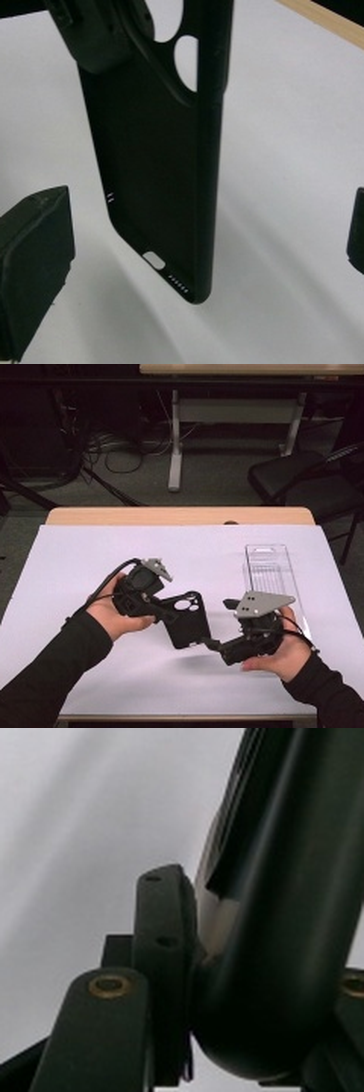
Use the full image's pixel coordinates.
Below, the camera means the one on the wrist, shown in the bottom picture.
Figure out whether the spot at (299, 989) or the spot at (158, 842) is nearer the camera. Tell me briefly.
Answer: The spot at (299, 989) is closer.
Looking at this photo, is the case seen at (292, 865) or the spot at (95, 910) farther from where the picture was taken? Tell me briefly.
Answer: That would be the spot at (95, 910).
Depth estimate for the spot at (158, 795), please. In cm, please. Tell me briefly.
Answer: I'd estimate 26.4 cm.
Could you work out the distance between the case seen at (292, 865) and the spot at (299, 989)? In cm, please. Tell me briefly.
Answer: The distance is about 1.7 cm.
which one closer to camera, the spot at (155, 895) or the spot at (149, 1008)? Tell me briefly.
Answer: It's the spot at (149, 1008).
